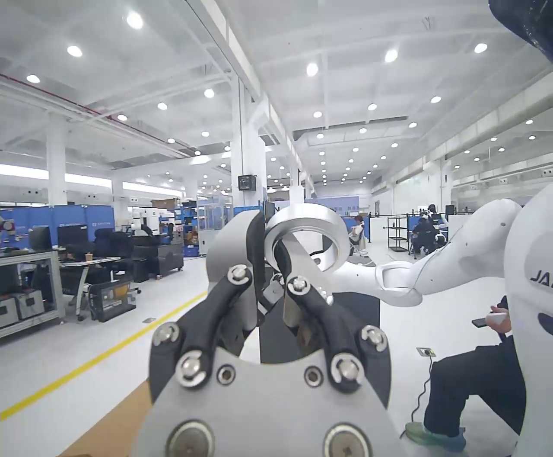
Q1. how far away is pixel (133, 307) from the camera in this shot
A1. Roughly 288.4 centimetres.

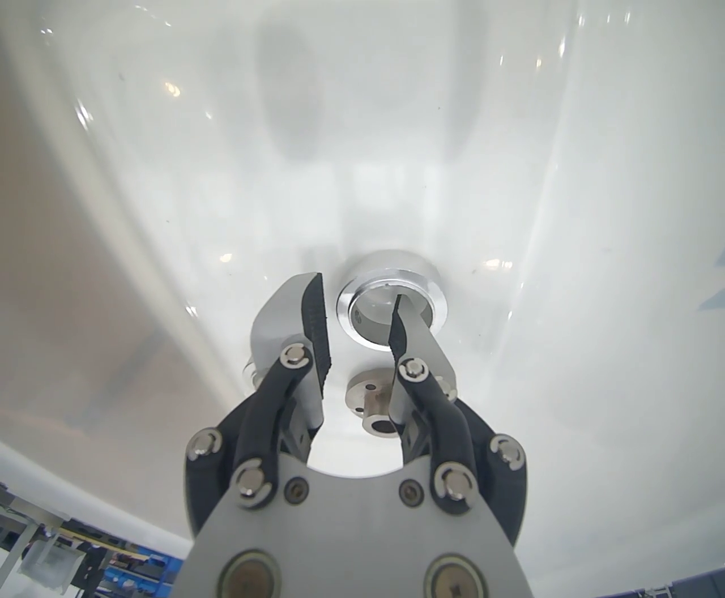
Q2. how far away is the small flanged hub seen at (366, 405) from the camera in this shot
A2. Roughly 17.0 centimetres.

